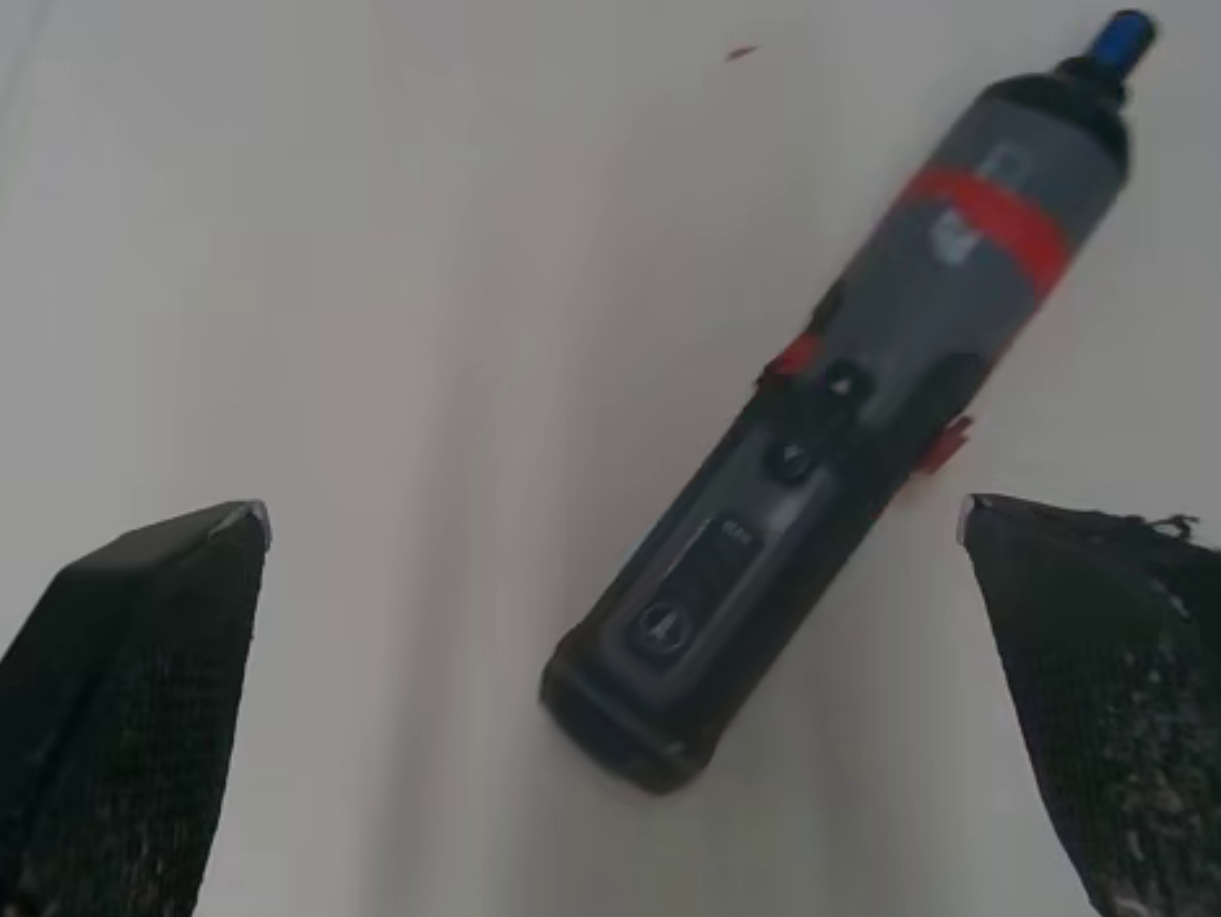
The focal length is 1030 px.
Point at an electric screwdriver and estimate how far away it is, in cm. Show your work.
Location: (970, 248)
Opposite edges: (801, 335), (939, 440)
Apparent size = sqrt((939 - 801)^2 + (440 - 335)^2) = 173 px
Real size ≈ 3.0 cm
Depth = focal length * real size / apparent size = 1030 * 3.0 / 173 = 17.9 cm
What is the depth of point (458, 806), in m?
0.200
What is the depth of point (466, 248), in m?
0.243
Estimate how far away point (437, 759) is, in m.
0.204
